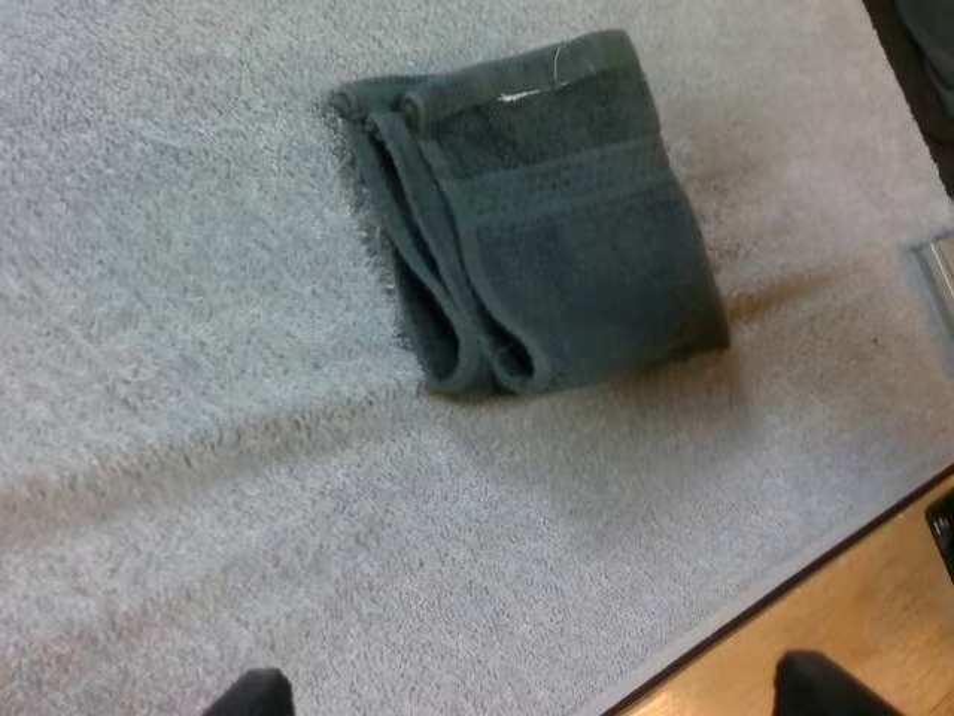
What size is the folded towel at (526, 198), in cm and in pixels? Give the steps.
Actual span ~ 14.5 cm
Endpoints: (481, 63), (587, 382)
Apparent span = sqrt((587 - 481)**2 + (382 - 63)**2) = 336 px
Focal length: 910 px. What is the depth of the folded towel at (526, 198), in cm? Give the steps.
Distance = focal length * actual span / apparent span = 910 * 14.5 / 336 = 39.3 cm
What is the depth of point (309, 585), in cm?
30.0
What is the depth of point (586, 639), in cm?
35.5
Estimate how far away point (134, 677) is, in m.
0.266
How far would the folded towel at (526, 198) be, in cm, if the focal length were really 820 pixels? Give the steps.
Distance = focal length * actual span / apparent span = 820 * 14.5 / 336 = 35.4 cm
